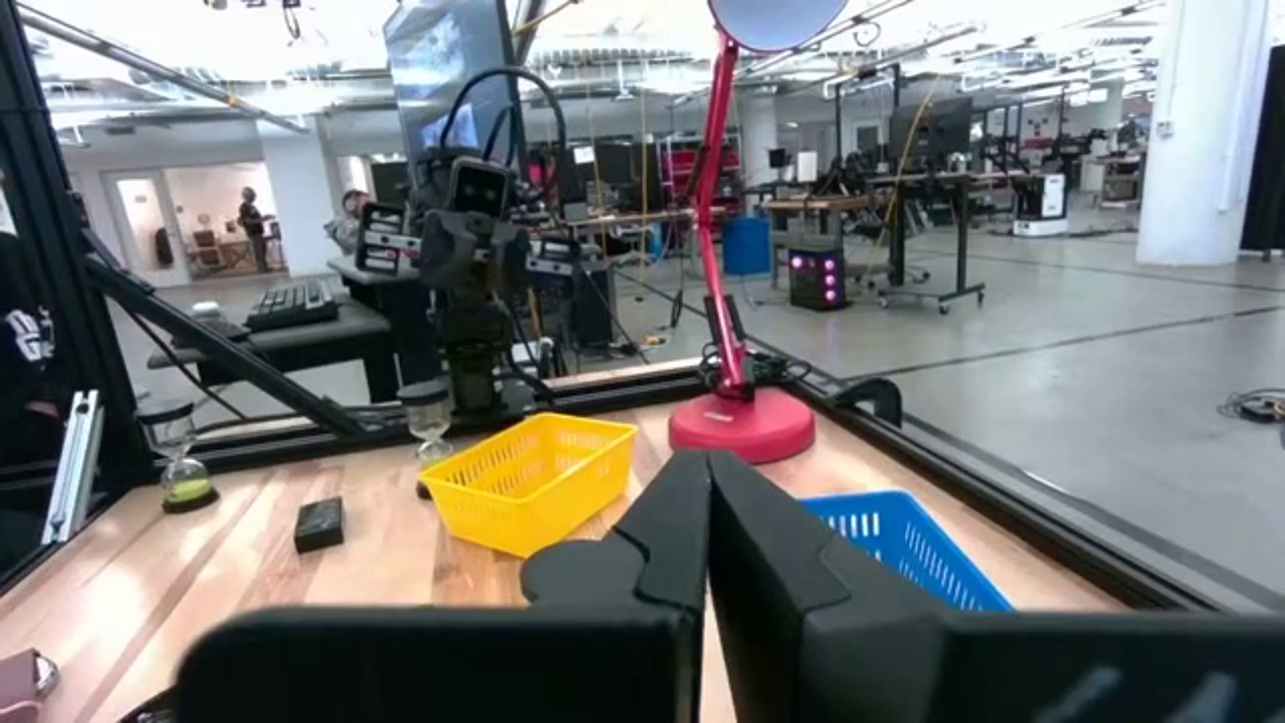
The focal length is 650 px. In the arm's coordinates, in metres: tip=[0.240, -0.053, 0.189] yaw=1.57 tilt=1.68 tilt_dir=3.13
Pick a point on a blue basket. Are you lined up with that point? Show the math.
Blue basket: at (880, 521)
Where the gripper would land if lowered straight down: below the image
Error right in the image ≈ 0.126 m
Error up in the image ≈ 0.271 m
Image right, in the arm's axes = (cos(yaw), sin(yaw)) = (cos(1.57), sin(1.57)) = (0.001, 1.000)
Image up, in the arm's axes = (-sin(yaw), cos(yaw)) = (-1.000, 0.001)
Move = error right · image right + error up · image up = 0.126 · (0.001, 1.000) + 0.271 · (-1.000, 0.001) = (-0.271, 0.126) m
Target = tip + move = (0.240, -0.053) + (-0.271, 0.126) = (-0.031, 0.073) m
Distance to move = √((-0.271)² + 0.126²) = 0.299 m
Lined up (within 0.02 m)? 0.299 ≥ 0.02, so no
